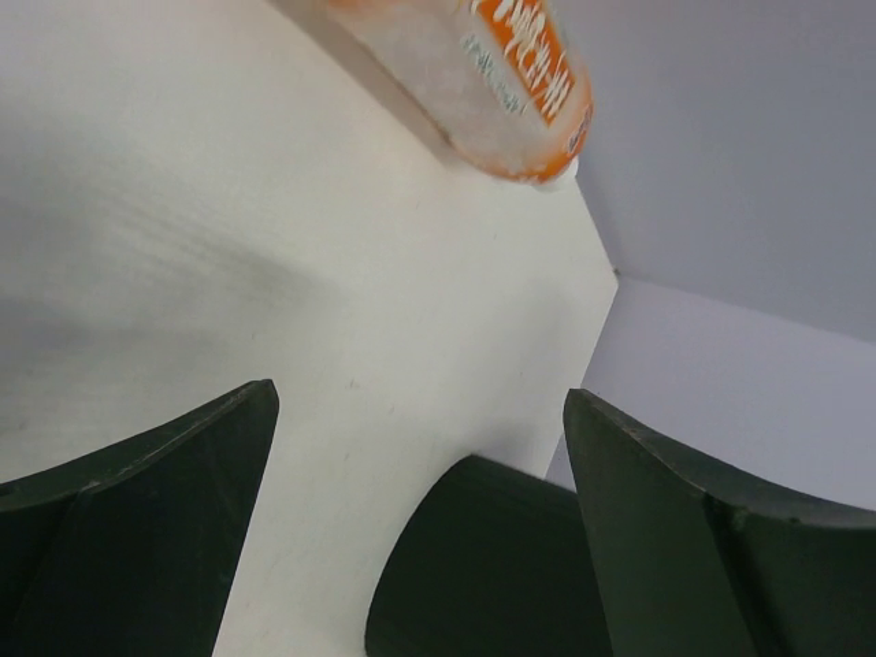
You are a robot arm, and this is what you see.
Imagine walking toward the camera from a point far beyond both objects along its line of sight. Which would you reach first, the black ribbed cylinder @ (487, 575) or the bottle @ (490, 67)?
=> the black ribbed cylinder
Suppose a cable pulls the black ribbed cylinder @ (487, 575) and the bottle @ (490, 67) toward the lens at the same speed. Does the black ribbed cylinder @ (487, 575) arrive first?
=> no
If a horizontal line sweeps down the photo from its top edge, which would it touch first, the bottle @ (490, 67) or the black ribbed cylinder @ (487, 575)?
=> the bottle
